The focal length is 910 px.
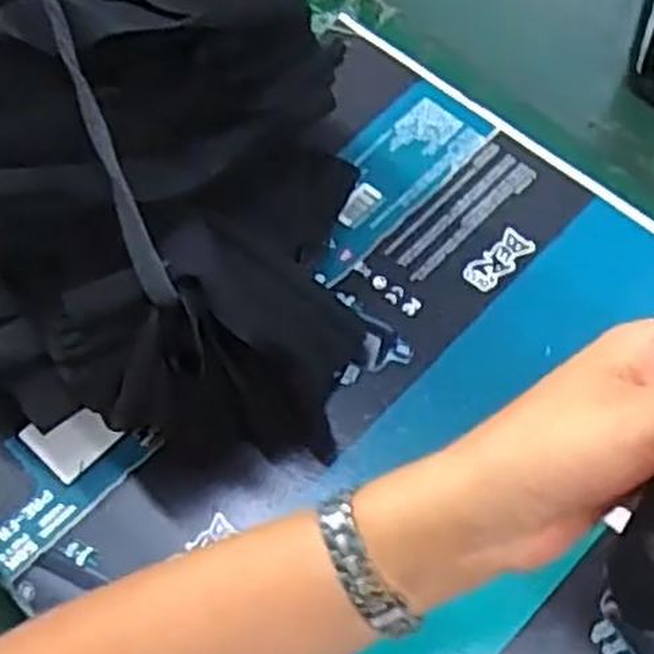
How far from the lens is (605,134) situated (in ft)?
1.810

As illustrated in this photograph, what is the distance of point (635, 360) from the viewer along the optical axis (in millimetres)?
306

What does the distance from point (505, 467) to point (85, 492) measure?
0.811 ft

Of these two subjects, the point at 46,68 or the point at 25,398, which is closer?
the point at 46,68

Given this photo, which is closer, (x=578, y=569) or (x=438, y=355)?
(x=578, y=569)

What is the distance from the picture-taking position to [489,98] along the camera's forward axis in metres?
0.562

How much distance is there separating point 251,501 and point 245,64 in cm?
21.2

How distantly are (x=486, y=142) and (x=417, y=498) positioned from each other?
11.47 inches

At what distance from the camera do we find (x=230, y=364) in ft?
1.322

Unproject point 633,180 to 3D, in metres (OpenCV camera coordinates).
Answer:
(0.183, -0.086, 0.536)

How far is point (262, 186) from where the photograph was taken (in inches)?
17.99

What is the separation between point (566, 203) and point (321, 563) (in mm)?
281

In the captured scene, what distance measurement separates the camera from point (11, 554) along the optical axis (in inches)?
17.47

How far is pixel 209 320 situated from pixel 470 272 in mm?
177

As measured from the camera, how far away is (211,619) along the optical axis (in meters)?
0.318

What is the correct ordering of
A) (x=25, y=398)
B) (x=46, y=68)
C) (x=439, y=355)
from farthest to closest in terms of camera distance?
(x=439, y=355) → (x=25, y=398) → (x=46, y=68)

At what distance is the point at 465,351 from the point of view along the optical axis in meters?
0.481

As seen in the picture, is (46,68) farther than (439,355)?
No

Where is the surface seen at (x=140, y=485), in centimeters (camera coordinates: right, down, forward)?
(-9.4, 8.1, 46.1)

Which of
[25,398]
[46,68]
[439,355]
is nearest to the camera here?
[46,68]

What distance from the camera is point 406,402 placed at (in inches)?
18.47

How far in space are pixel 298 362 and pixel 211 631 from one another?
0.464ft

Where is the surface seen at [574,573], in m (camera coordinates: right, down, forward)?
(0.119, 0.119, 0.422)
